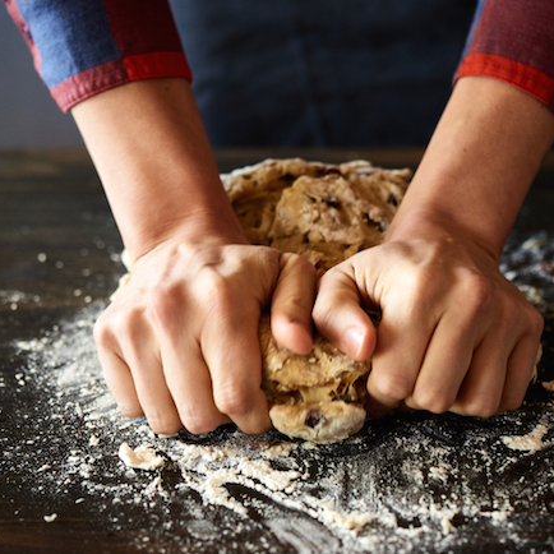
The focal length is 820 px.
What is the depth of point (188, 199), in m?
0.67
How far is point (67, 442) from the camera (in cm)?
62.7
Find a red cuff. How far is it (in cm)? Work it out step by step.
Location: (119, 75)
Edge pixels: (51, 93), (184, 58)
Size in the image = sqrt((184 - 51)^2 + (93 - 58)^2) = 138 px
Real size ≈ 11.5 cm
Depth = focal length * real size / size in the image = 820 * 11.5 / 138 = 68.3 cm
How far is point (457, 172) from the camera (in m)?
0.67
